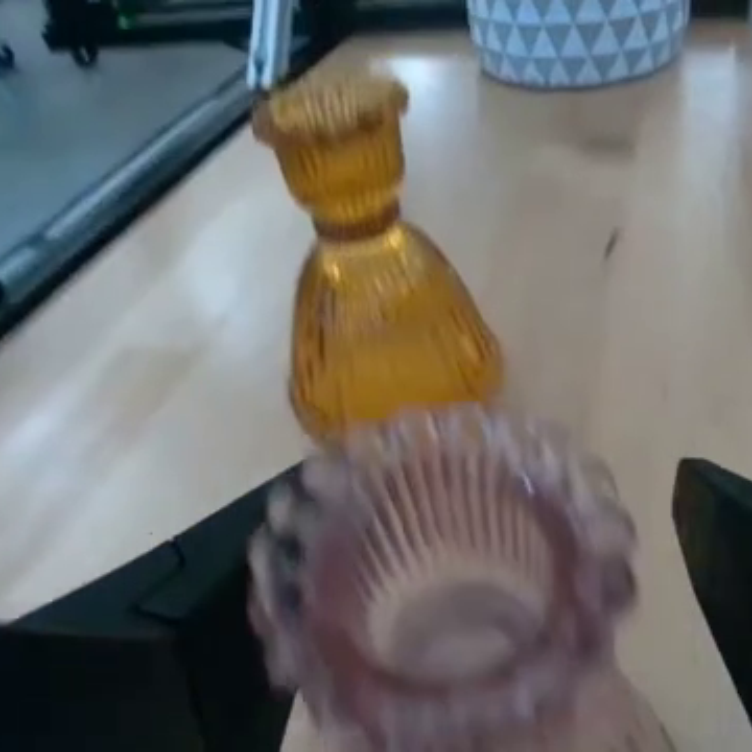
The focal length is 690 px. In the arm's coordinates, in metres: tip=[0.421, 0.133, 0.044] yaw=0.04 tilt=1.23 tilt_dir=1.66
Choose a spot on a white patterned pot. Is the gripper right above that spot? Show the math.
White patterned pot: pixel (552, 42)
Going straight down, the gripper lands at: (541, 665)
Offset right in the image: about 0.041 m
Offset up in the image: about 0.320 m
Image right, in the arm's axes = (cos(yaw), sin(yaw)) = (cos(0.04), sin(0.04)) = (0.999, 0.040)
Image up, in the arm's axes = (-sin(yaw), cos(yaw)) = (-0.040, 0.999)
Move = offset right * image right + offset up * image up = 0.041 * (0.999, 0.040) + 0.320 * (-0.040, 0.999) = (0.028, 0.321) m
Target = tip + move = (0.421, 0.133) + (0.028, 0.321) = (0.449, 0.454) m
Length of the move = sqrt(0.028^2 + 0.321^2) = 0.322 m
Lined up (within 0.02 m)? 0.322 >= 0.02, so no
